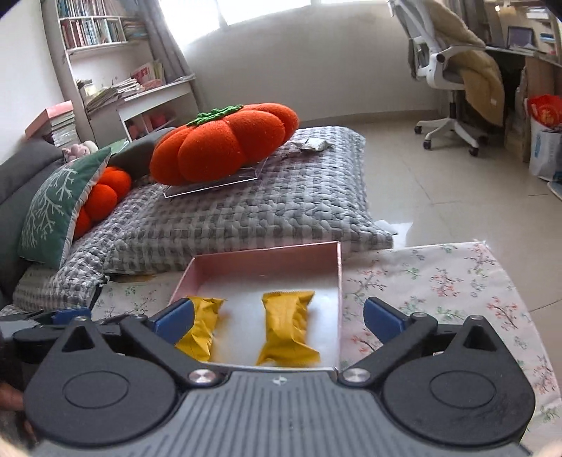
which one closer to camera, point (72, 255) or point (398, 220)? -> Point (72, 255)
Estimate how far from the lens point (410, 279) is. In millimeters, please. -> Roughly 341mm
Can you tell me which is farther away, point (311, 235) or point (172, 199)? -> Point (172, 199)
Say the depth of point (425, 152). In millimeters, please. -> Roughly 1341mm
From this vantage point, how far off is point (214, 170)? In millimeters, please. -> Roughly 491mm
